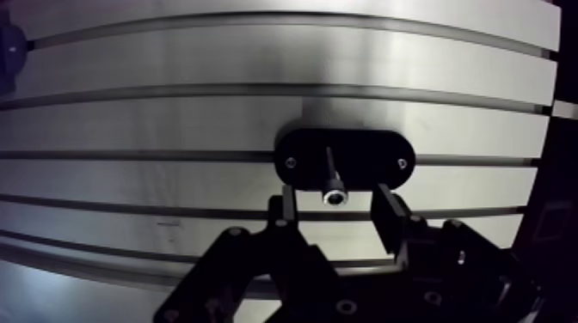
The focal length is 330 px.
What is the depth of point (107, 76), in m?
0.220
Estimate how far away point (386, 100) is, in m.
0.223
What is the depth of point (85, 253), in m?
0.291
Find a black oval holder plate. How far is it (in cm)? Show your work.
Position in the image: (374, 154)
Opposite edges: (273, 159), (415, 159)
Apparent size = 415 - 273 = 142 px
Physical size ~ 10.3 cm
Distance from the camera = focal length * physical size / apparent size = 330 * 10.3 / 142 = 23.9 cm
